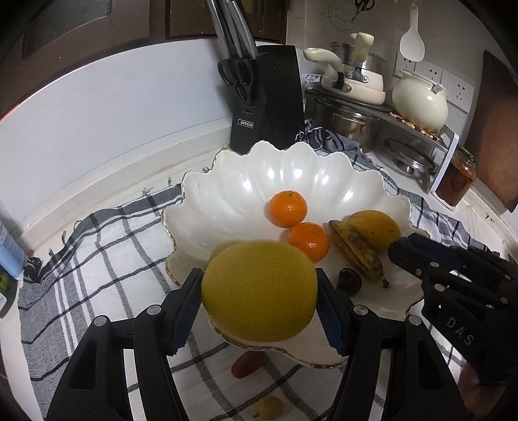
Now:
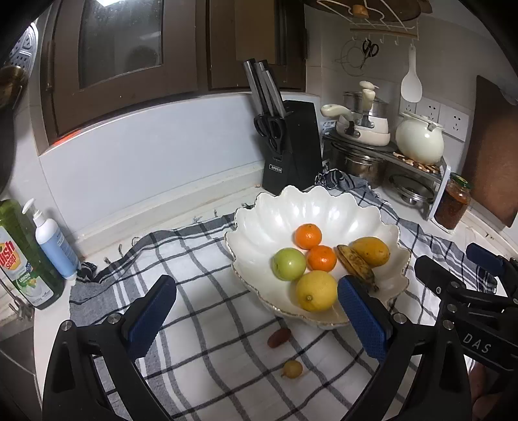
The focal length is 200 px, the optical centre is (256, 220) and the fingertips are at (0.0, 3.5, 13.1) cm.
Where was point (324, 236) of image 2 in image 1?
[310, 208]
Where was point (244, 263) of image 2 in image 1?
[191, 252]
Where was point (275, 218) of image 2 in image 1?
[243, 184]
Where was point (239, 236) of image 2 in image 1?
[186, 212]
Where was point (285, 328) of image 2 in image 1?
[254, 351]
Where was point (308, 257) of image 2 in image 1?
[289, 239]
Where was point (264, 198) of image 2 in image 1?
[226, 157]
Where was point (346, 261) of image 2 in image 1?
[344, 243]
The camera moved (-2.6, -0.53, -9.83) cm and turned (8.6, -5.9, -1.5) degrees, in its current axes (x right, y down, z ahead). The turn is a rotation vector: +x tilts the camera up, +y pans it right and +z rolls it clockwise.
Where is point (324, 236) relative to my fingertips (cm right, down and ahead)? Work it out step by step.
Match in image 1: (310, 208)
Lens distortion: small
With the camera's turn undone = (310, 208) rotated by (-8.6, 5.9, 1.5) degrees = (333, 240)
Parallax in x = 333 − 324 = 9 px, too small to triangulate
Estimated depth ≈ 36.5 cm
Right of the camera ≈ 13.0 cm
Down from the camera ≈ 3.2 cm
Offset = (right, down, depth) − fingertips = (13.0, 3.2, 36.5) − (0.0, 3.5, 13.1) = (13.0, -0.3, 23.4) cm
Between the fingers? no
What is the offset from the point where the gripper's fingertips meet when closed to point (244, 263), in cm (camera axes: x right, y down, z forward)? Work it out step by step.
Match in image 1: (191, 252)
Lens distortion: small
With the camera's turn undone = (191, 252) rotated by (-8.6, 5.9, 1.5) degrees = (210, 281)
Parallax in x = 210 − 244 = -34 px
Pixels from centre = 210 − 256 = -46 px
Depth = (focal length × move right − pixels from centre × move ahead) / parallax = (200 × (-2.6) − (-46) × (-9.83)) / (-34) = (-520 − 452.18) / (-34) = -972.18 / (-34) = 28.6 cm
Right of the camera ≈ -1.8 cm
Down from the camera ≈ 6.3 cm
Offset = (right, down, depth) − fingertips = (-1.8, 6.3, 28.6) − (0.0, 3.5, 13.1) = (-1.8, 2.8, 15.5) cm
Between the fingers? no
